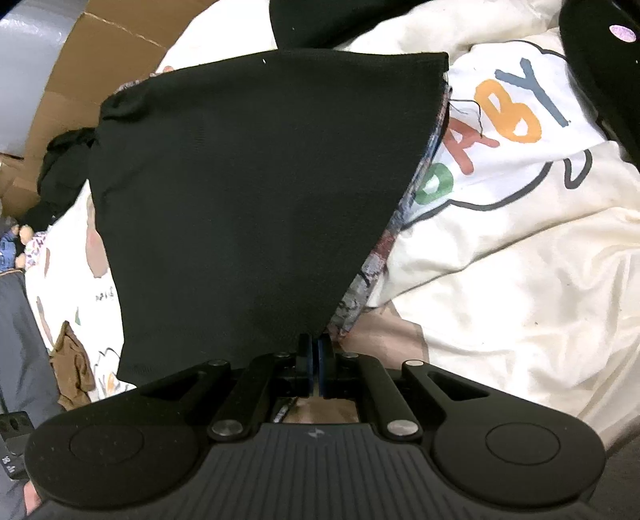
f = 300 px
How far away does point (65,219) sit from the point where this was shot in cm?
Answer: 54.5 cm
Point to a cream blanket. If something is missing from the image, reply "unknown".
Answer: (499,248)
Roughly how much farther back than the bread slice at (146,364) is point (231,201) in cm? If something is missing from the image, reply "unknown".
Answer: unknown
Measure point (385,383) to point (417,223), straight line. In cm, please.
Answer: 9.7 cm
